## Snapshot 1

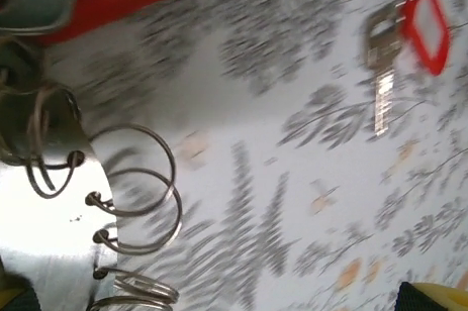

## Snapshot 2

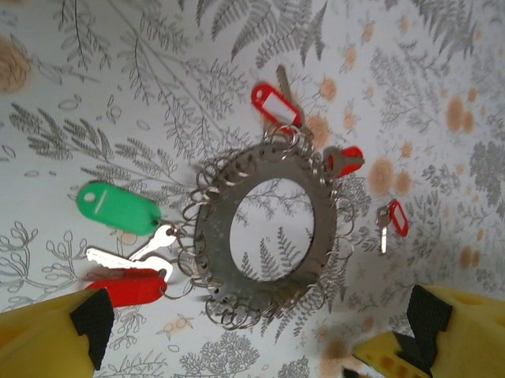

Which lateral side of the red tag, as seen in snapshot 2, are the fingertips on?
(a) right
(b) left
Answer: (a) right
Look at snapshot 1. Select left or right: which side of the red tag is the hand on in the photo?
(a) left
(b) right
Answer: (a) left
